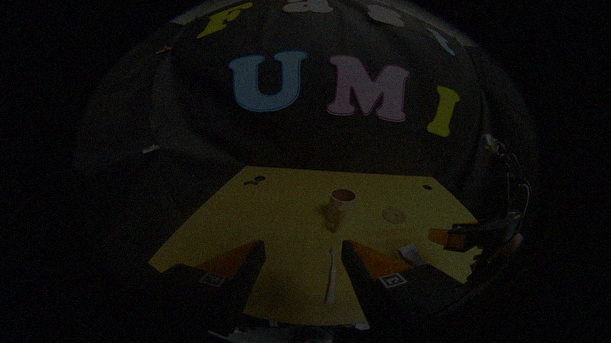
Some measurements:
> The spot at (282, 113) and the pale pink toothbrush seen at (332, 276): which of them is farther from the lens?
the spot at (282, 113)
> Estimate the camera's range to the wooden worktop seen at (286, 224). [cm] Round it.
43cm
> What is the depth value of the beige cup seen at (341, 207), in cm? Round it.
38cm
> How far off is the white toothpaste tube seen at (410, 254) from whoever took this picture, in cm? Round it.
28cm
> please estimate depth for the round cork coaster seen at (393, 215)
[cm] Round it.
46cm
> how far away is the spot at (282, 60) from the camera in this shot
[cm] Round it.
47cm
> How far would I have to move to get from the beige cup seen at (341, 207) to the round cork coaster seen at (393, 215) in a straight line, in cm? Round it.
24cm
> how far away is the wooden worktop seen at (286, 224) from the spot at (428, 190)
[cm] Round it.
70cm
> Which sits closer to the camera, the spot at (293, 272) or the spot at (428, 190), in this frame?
the spot at (293, 272)
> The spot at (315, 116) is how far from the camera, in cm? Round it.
62cm
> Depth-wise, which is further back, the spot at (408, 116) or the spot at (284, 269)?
the spot at (408, 116)
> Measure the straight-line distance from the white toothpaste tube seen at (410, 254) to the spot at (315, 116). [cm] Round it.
65cm
